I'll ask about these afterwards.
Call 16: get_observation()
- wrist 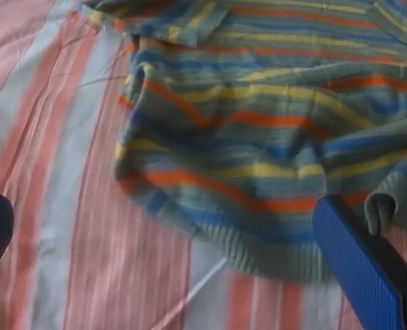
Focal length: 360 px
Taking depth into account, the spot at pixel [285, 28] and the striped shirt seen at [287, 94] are thirteen centimetres apart.
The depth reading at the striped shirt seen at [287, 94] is twenty-eight centimetres.
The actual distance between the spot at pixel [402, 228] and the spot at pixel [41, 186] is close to twenty-eight centimetres.
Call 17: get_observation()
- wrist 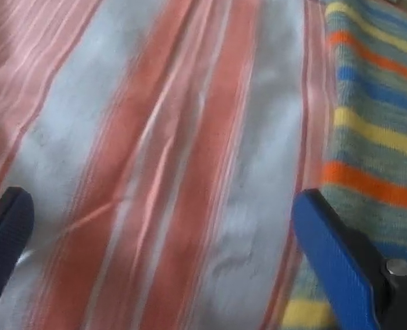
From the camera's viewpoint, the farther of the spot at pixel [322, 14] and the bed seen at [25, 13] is the spot at pixel [322, 14].
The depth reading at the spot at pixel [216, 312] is twelve centimetres.
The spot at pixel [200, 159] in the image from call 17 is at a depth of fourteen centimetres.
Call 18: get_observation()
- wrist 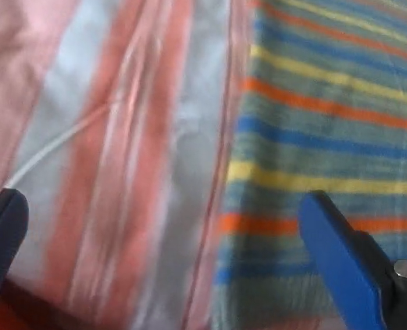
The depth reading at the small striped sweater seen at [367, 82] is twenty-five centimetres.
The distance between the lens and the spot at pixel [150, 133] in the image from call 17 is thirteen centimetres.
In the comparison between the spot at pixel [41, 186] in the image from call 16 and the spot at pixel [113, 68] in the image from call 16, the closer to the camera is the spot at pixel [41, 186] in the image from call 16.
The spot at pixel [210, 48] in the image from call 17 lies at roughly sixteen centimetres from the camera.
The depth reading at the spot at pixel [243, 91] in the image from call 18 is twenty-one centimetres.
